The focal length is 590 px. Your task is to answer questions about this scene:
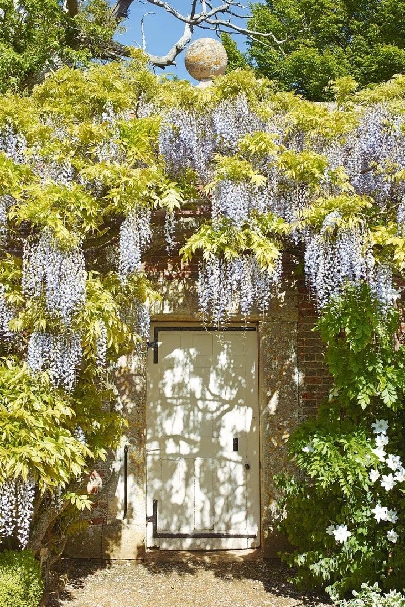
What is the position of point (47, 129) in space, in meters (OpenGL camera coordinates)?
(-1.02, 1.15, -3.93)

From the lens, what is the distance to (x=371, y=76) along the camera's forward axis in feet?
40.3

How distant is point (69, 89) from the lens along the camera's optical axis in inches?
164

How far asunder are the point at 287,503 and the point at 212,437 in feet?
3.22

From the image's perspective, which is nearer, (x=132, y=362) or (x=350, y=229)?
(x=350, y=229)

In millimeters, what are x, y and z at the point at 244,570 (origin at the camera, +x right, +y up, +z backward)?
(335, -2111, -4648)

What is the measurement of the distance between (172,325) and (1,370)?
1.94 m

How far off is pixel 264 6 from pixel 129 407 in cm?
1284

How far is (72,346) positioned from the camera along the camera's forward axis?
3624 millimetres

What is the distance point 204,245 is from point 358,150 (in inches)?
50.9

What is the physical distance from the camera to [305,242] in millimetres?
4164

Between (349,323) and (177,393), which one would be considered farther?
(177,393)

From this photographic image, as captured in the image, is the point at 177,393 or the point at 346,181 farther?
the point at 177,393

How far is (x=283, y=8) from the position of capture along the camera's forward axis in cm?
1372

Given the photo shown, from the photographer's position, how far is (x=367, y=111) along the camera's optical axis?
4175mm

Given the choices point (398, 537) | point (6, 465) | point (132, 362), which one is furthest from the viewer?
point (132, 362)

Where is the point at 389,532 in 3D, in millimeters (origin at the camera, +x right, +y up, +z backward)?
(1193, -1458, -3741)

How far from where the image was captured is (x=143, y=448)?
490 centimetres

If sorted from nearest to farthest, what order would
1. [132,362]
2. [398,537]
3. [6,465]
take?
[6,465] → [398,537] → [132,362]

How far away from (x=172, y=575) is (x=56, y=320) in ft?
7.54

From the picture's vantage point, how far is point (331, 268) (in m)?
3.98

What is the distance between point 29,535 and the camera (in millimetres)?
3822

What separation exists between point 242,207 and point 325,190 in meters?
0.61
